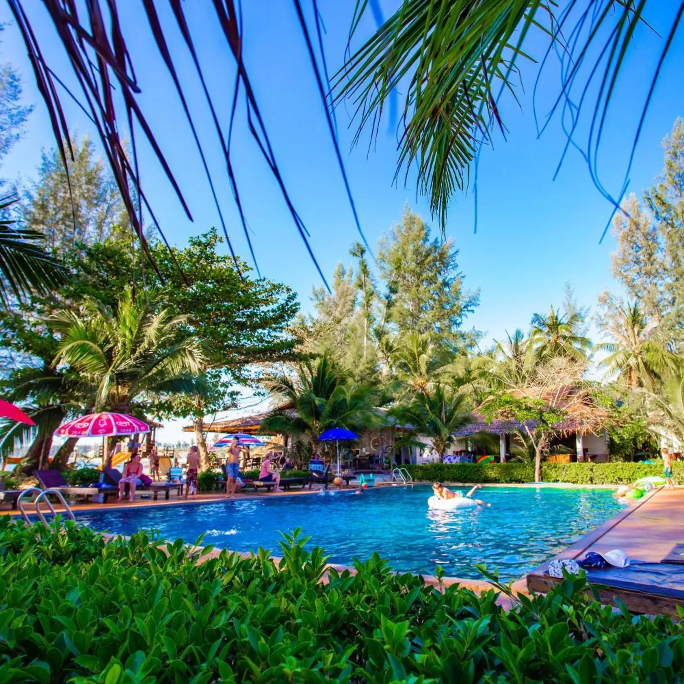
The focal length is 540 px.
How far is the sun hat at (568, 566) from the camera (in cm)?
363.9
